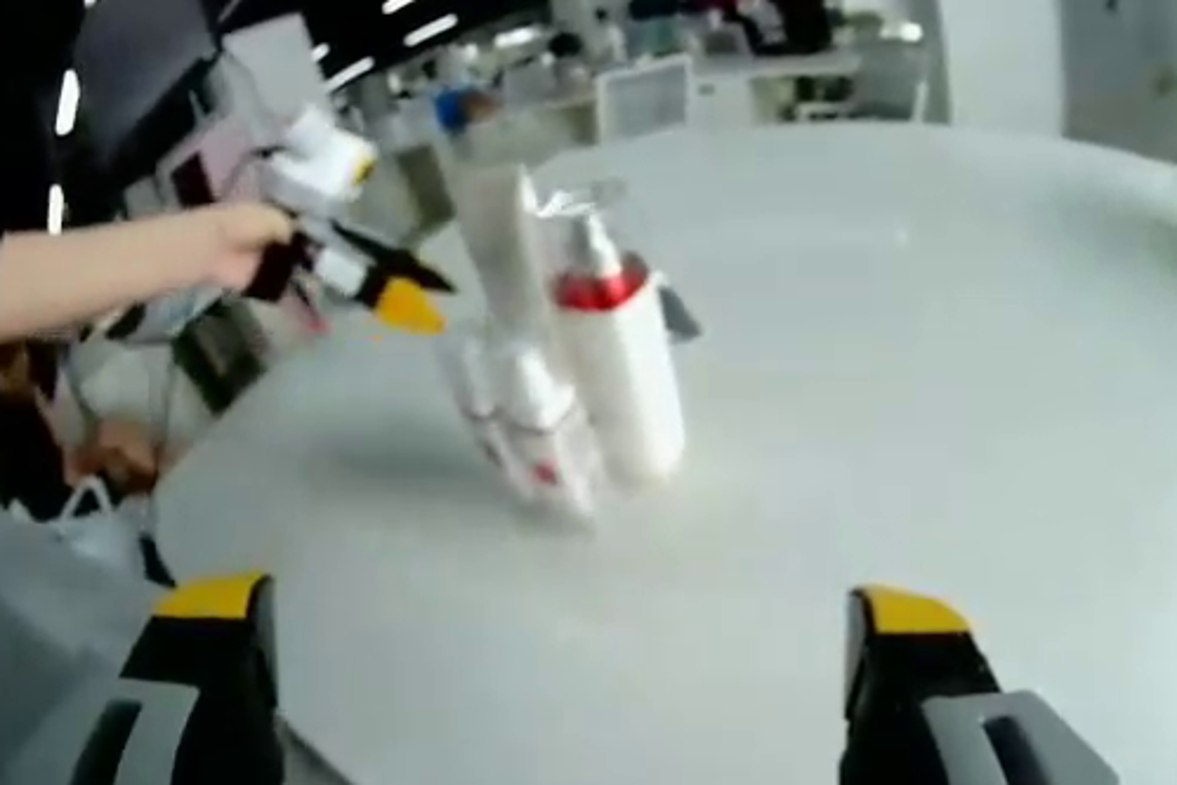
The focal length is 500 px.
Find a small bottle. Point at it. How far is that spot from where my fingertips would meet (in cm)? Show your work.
Where the fingertips would meet: pixel (604, 562), depth ≈ 12.8 cm
Small bottle: pixel (546, 423), depth ≈ 22.3 cm
Ahead = object depth − fingertip depth = 22.3 − 12.8 = 9.5 cm
Right of the fingertips ≈ -1.9 cm
Down from the fingertips ≈ -2.7 cm
Distance = √(ahead² + right² + down²) = √(9.5² + (-1.9)² + (-2.7)²) = 10.1 cm
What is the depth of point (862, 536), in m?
0.205
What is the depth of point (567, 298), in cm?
22.8
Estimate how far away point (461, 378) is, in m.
0.237
